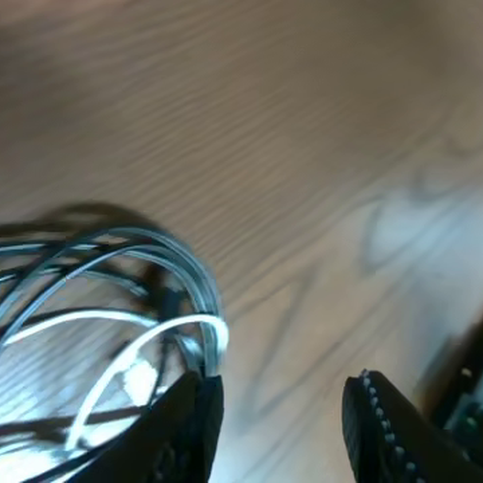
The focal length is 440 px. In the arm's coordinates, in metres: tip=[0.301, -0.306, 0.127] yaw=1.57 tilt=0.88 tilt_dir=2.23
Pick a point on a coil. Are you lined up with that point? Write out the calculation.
Coil: pixel (26, 330)
Spot straight below the gripper: (73, 324)
Error right in the picture ≈ -0.019 m
Error up in the picture ≈ 0.000 m
Picture right, in the arm's axes = (cos(yaw), sin(yaw)) = (cos(1.57), sin(1.57)) = (0.001, 1.000)
Picture up, in the arm's axes = (-sin(yaw), cos(yaw)) = (-1.000, 0.001)
Move = error right × picture right + error up × picture up = -0.019 × (0.001, 1.000) + 0.000 × (-1.000, 0.001) = (0.000, -0.019) m
Goal = tip + move = (0.301, -0.306) + (0.000, -0.019) = (0.301, -0.325) m
Distance to move = √(0.000² + (-0.019)²) = 0.019 m
Lined up (within 0.02 m)? 0.019 < 0.02, so yes
